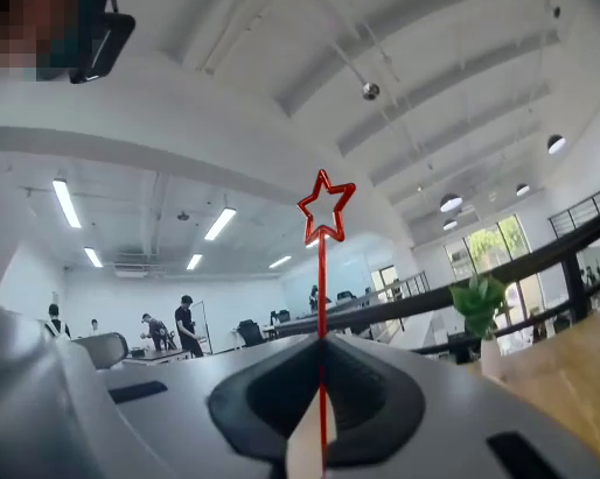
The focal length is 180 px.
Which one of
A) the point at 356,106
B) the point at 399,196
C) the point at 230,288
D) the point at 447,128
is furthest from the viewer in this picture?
the point at 230,288

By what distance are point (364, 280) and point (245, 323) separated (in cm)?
367.7

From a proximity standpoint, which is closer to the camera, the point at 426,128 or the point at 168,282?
the point at 426,128

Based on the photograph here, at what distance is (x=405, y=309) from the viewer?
0.630 meters

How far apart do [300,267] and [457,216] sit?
6.254 meters

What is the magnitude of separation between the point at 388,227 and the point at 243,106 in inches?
149.48

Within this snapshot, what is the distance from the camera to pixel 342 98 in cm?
228.8

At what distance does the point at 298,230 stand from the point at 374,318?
5.527 metres

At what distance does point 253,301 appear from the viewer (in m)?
6.481

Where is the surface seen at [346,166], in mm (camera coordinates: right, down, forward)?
(923, -1530, 3425)

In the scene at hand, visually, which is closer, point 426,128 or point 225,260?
point 426,128

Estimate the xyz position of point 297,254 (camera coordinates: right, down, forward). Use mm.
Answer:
(-113, 563, 6558)

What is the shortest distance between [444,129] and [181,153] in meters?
4.864

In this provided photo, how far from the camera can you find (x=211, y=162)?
45.56 inches

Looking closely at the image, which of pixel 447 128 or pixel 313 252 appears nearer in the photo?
pixel 447 128

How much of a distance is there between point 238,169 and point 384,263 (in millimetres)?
5346

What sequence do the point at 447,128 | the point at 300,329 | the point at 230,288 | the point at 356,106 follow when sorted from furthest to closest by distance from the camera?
1. the point at 230,288
2. the point at 447,128
3. the point at 356,106
4. the point at 300,329

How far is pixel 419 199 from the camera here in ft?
16.675

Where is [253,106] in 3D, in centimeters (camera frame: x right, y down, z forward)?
(-57.6, -157.4, 183.1)

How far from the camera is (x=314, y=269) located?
6.141m

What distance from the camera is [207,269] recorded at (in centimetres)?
582.4

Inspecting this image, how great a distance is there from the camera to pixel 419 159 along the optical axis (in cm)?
351.6

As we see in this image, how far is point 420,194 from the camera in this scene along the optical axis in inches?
188.23
